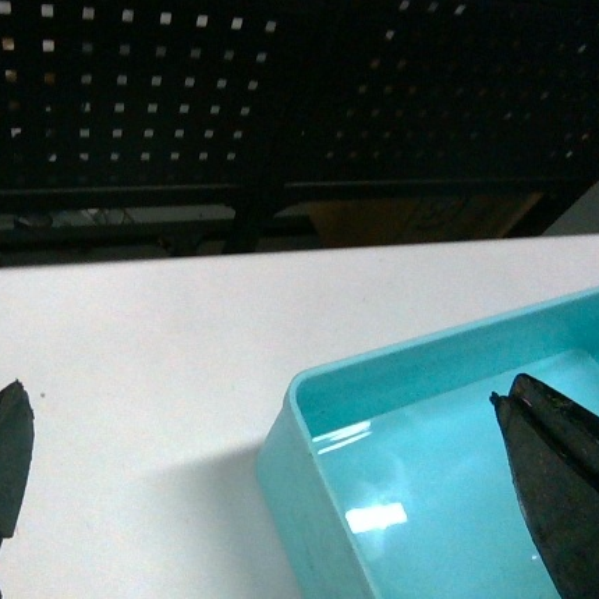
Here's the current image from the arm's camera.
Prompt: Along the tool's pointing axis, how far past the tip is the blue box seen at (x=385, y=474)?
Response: about 0.161 m

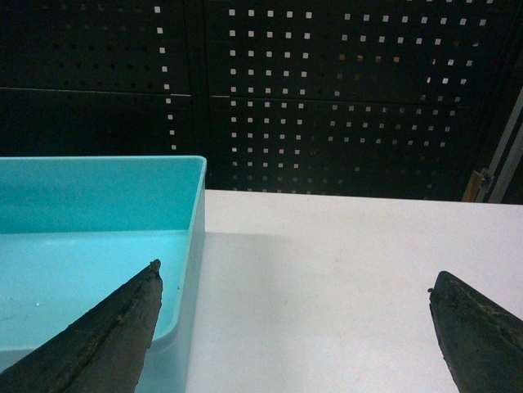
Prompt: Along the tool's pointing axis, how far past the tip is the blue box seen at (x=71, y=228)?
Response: about 0.253 m

